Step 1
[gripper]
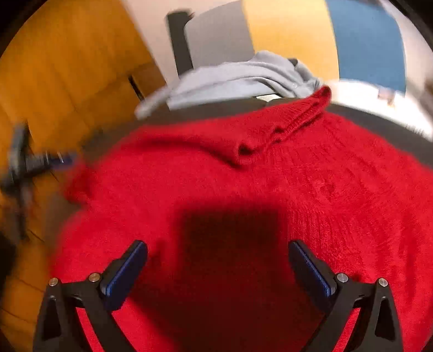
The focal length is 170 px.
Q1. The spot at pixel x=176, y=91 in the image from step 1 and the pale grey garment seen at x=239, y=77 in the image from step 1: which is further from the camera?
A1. The spot at pixel x=176, y=91 in the image from step 1

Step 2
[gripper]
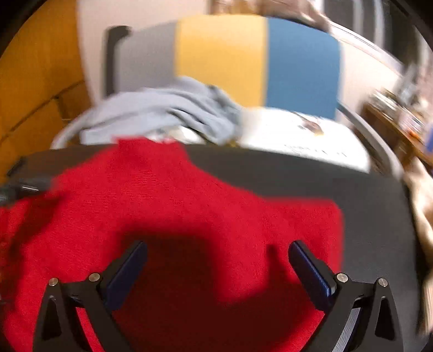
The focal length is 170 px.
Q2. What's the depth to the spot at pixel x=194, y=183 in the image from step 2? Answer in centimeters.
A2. 18.4 centimetres

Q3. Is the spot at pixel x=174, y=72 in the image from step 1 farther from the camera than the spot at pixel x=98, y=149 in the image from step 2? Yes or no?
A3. Yes

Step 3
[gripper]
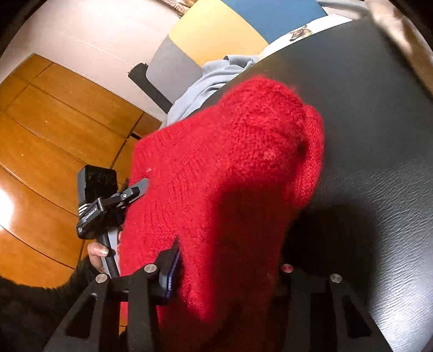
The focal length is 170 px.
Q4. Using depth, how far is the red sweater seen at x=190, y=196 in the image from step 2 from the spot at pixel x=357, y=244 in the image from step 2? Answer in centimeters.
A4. 20.9 centimetres

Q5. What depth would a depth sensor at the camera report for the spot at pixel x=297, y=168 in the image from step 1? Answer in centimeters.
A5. 17.2 centimetres

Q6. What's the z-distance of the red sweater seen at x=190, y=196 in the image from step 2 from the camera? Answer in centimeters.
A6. 17.2 centimetres

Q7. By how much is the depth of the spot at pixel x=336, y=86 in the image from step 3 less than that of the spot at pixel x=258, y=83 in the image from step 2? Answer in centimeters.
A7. 50.7 centimetres

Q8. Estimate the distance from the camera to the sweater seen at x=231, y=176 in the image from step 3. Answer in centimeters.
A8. 7.1 centimetres

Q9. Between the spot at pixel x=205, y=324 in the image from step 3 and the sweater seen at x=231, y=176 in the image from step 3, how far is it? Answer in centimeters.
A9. 7.4 centimetres

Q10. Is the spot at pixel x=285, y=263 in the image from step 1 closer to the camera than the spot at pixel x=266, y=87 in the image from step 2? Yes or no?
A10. Yes

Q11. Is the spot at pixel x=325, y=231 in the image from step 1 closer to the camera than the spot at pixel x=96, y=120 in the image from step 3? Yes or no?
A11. Yes

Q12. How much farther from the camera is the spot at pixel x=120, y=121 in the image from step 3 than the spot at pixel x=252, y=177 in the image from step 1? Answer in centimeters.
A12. 116.7 centimetres

